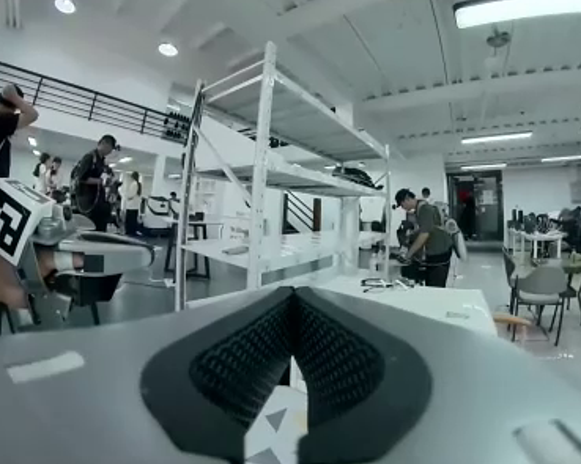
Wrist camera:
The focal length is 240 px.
So which is further, the point at column 114, row 60 or the point at column 134, row 279? the point at column 114, row 60
The point at column 496, row 301 is less than 2m from camera, true? Return a boolean. false
I'm trying to tell which is farther from the camera, the point at column 301, row 227 or the point at column 495, row 120. the point at column 301, row 227
Does the point at column 383, row 5 fall at a range of less than 3m from the camera? Return a boolean. true
What's the z-distance of the point at column 125, row 302 from the camera? Give it in m. about 1.97m
distance the point at column 383, row 5 and the point at column 125, row 302
Give it in m. about 3.42m
